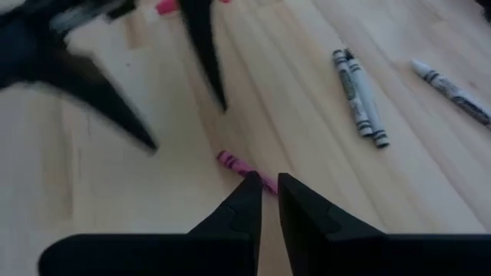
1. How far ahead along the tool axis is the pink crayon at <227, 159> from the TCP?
73mm.
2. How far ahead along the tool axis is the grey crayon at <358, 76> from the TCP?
110mm.
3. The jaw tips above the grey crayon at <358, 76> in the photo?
No.
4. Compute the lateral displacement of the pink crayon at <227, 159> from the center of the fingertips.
26mm to the left.
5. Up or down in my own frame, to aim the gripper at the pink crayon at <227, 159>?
Down.
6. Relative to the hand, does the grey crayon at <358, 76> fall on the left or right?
Right.
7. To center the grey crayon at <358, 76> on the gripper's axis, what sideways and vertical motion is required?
77mm to the right / 33mm up.
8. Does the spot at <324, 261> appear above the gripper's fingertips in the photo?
No.
